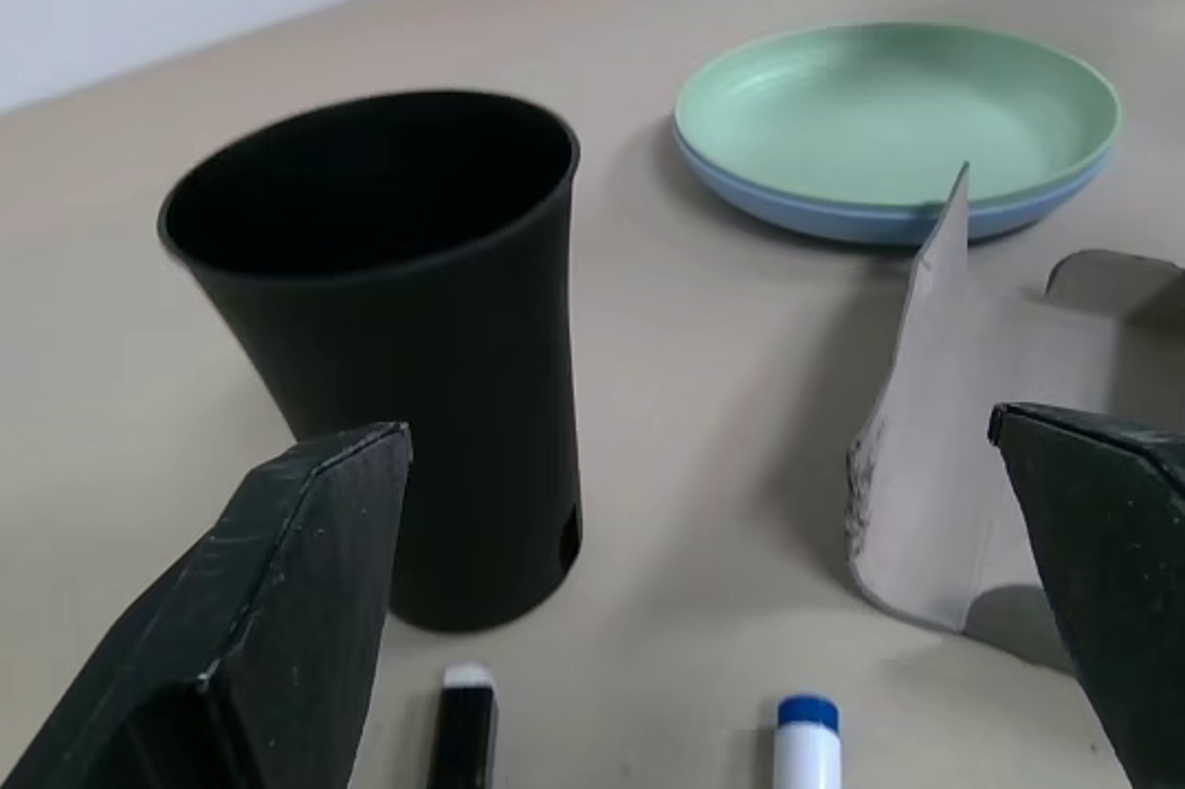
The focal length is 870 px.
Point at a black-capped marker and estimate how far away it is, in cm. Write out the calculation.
Location: (462, 728)
Opposite edges: (436, 730), (495, 735)
Size in pixels = √((495 - 436)² + (735 - 730)²) = 59 px
Actual size ≈ 1.2 cm
Distance from the camera = focal length · actual size / size in pixels = 870 · 1.2 / 59 = 17.7 cm
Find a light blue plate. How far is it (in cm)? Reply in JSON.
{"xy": [792, 207], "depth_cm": 32.7}
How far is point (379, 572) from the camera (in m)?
0.093
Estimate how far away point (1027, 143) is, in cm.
38.1
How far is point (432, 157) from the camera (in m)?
0.197
